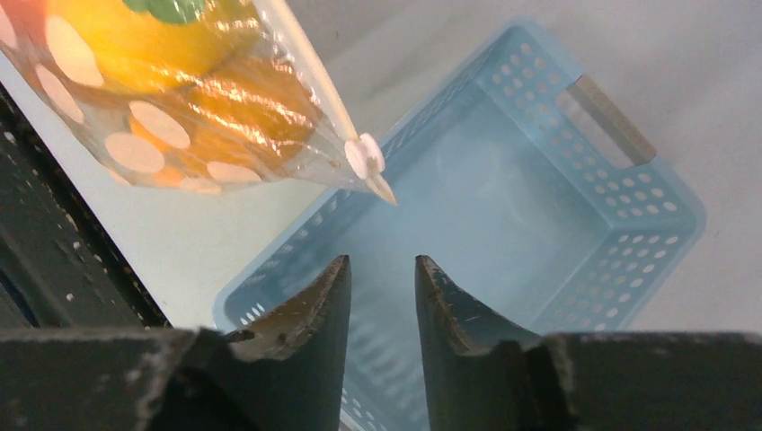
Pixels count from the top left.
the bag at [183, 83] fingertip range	115 mm
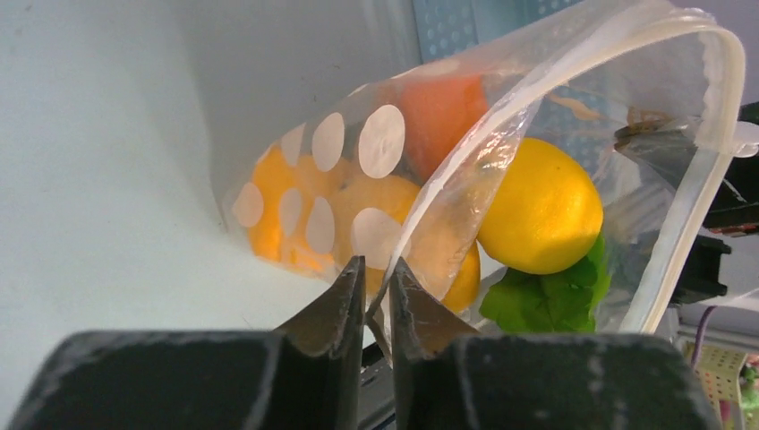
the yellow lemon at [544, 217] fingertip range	74 mm
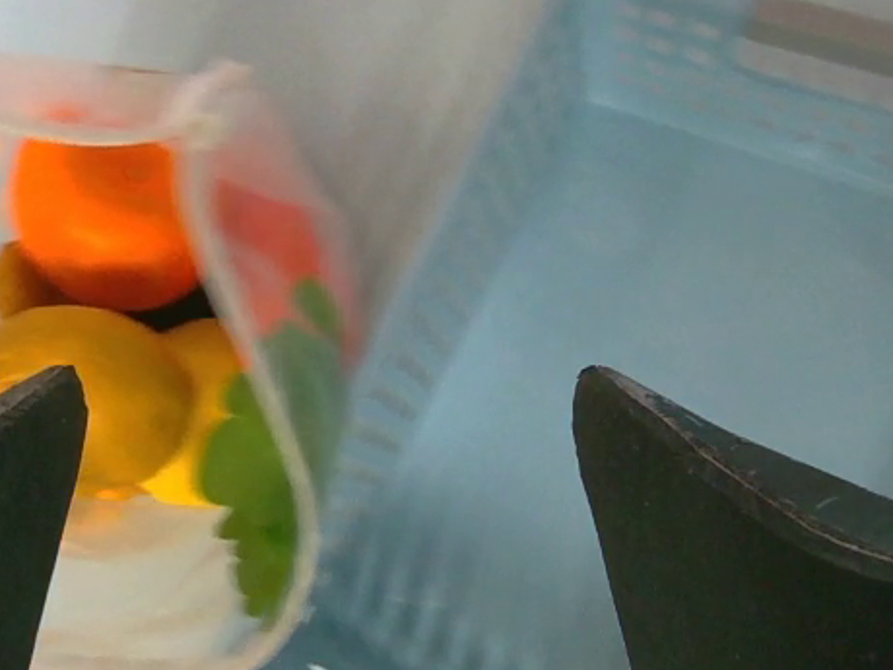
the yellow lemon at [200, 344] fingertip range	144 mm
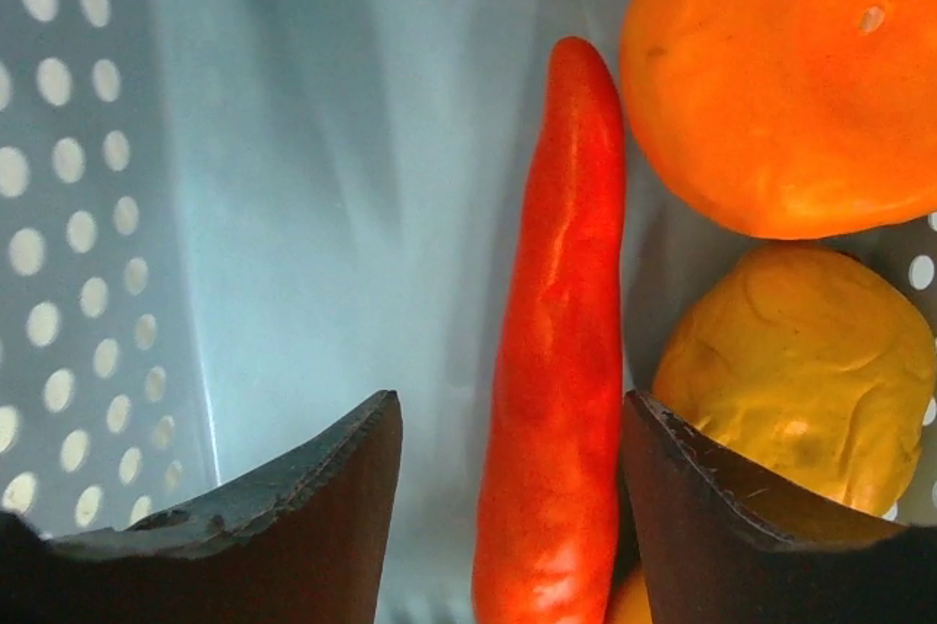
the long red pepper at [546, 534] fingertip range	39 mm
